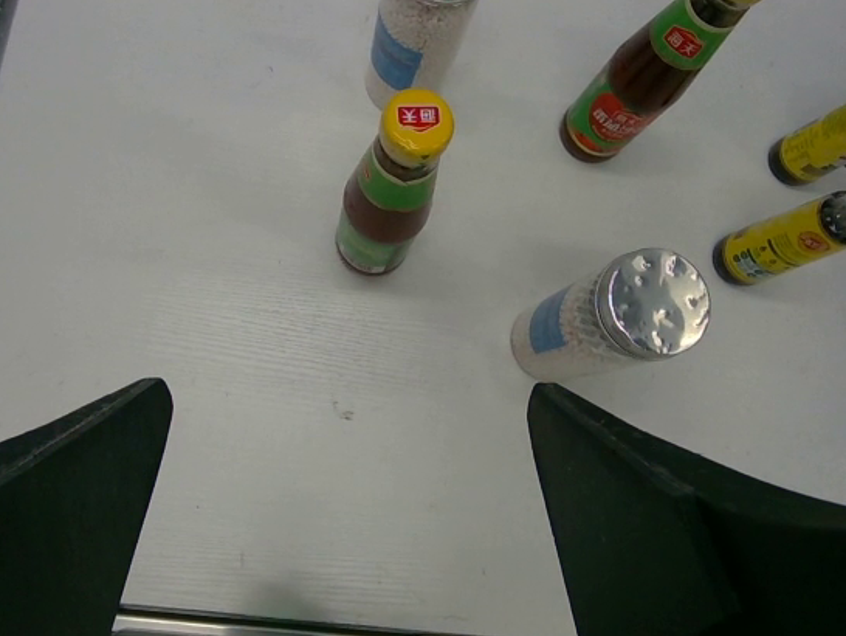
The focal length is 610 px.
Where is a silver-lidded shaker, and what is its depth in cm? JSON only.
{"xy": [642, 309], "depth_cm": 30.1}
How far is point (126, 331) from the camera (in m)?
0.417
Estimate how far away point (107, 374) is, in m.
0.410
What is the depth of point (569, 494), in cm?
12.0
